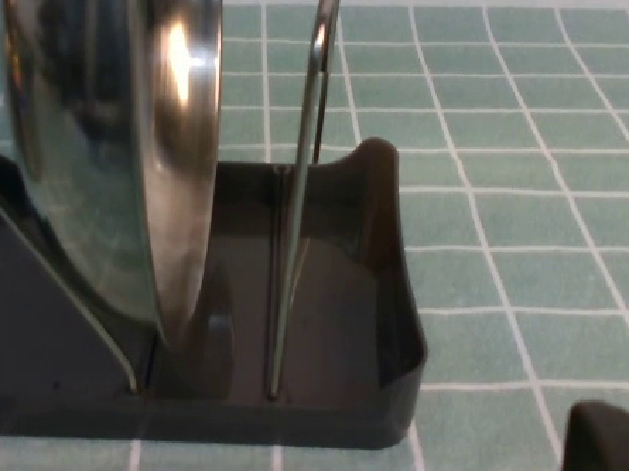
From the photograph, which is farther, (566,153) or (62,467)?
(566,153)

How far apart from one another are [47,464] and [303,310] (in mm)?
120

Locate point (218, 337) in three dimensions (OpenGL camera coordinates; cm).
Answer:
(-3.9, -4.1, -34.6)

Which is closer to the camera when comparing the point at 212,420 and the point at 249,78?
the point at 212,420

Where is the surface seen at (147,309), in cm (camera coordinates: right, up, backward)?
(-4.7, -2.1, -24.2)

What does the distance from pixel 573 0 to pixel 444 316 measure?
1.092ft

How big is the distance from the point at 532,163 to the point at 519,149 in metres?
0.014

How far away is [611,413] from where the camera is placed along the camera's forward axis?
0.110 meters

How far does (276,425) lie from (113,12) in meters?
0.170

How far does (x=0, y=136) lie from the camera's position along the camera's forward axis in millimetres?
443

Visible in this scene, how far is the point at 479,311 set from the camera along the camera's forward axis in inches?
14.69

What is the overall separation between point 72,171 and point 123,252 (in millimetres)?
27

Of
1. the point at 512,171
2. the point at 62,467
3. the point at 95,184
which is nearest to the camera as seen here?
the point at 95,184

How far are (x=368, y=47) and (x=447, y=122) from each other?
8.9 cm

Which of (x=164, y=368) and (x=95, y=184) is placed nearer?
(x=95, y=184)

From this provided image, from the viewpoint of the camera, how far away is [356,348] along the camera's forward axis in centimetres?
34.8

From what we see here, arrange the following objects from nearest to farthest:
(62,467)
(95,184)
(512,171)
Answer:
1. (95,184)
2. (62,467)
3. (512,171)

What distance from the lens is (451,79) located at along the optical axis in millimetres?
522

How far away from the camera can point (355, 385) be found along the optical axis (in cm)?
33.3

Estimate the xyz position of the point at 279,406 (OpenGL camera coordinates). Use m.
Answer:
(-0.012, -0.060, -0.301)

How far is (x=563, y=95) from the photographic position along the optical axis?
0.518 metres

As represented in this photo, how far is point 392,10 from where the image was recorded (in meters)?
0.585

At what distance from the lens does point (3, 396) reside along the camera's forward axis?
293 millimetres
